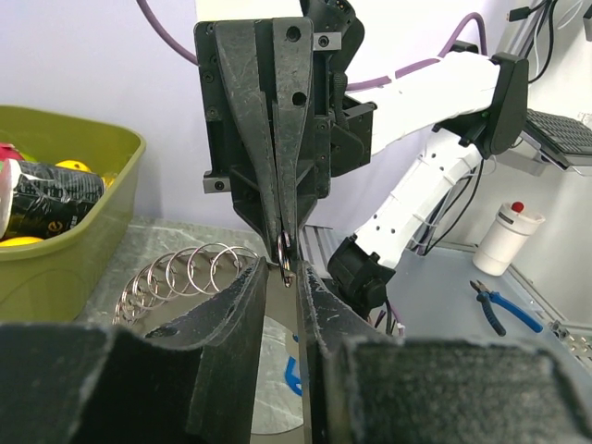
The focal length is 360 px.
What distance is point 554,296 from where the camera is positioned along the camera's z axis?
1.07 meters

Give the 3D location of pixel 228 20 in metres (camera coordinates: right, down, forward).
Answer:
(-0.032, -0.100, 0.176)

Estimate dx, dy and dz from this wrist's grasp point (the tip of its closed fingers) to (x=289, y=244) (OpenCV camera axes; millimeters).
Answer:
(3, -9, 4)

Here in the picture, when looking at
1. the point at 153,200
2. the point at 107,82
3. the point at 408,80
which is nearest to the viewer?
the point at 408,80

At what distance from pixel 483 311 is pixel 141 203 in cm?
73.4

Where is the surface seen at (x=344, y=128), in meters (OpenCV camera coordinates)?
(0.042, -0.081, 0.305)

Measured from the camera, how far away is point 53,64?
1.987 ft

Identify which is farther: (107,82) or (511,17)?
(107,82)

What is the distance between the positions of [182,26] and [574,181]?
0.94 m

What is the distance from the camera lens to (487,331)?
0.67m

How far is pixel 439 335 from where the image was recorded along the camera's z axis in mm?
628

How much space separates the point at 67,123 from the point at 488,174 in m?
0.88

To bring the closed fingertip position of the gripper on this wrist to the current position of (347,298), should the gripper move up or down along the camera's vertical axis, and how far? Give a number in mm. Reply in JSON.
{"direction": "down", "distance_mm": 92}

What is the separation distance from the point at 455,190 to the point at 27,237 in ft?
2.51

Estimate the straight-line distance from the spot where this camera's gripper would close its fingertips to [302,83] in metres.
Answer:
0.09

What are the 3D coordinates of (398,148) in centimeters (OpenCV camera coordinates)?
(21.7, -15.9, 75.8)

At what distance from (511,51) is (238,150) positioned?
663mm

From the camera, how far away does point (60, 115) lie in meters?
0.62

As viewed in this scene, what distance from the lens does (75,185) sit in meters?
0.45

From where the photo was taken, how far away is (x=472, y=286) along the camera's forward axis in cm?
78.9

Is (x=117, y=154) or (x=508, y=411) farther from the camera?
(x=117, y=154)

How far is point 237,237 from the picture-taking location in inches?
28.99

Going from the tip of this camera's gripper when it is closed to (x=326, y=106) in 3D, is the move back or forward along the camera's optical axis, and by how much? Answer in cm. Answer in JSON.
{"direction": "forward", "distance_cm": 6.6}

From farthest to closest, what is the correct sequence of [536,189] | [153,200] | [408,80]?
[536,189] → [153,200] → [408,80]

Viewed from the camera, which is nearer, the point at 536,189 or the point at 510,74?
the point at 510,74

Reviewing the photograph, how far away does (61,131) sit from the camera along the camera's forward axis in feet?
2.06

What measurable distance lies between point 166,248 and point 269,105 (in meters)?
0.53
